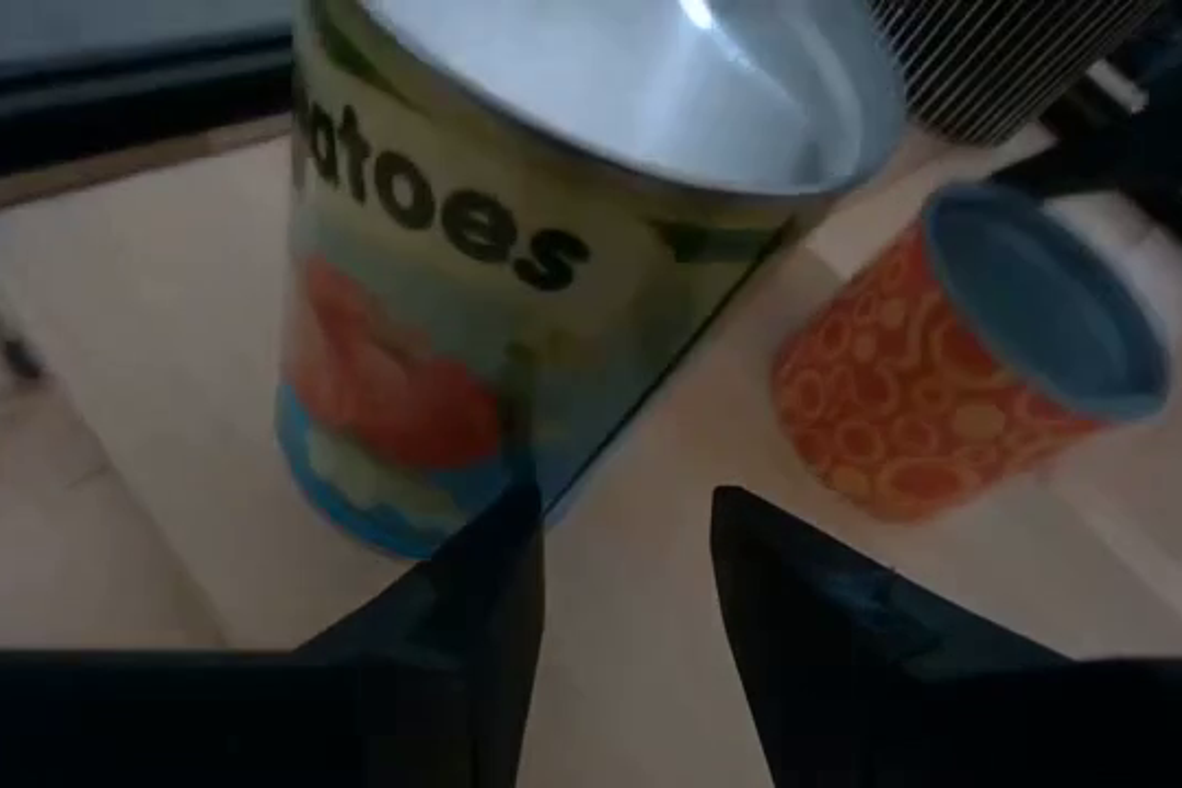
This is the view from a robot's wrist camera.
Q1. To move the orange can at x=977, y=353 farther from the middle of the picture, which way would it have to go, left or right?
A1. Right.

Q2. If someone blew on the orange can at x=977, y=353 from the side facing away from the middle of the photo, which way would it drift in the image, right or left?
A2. Left.

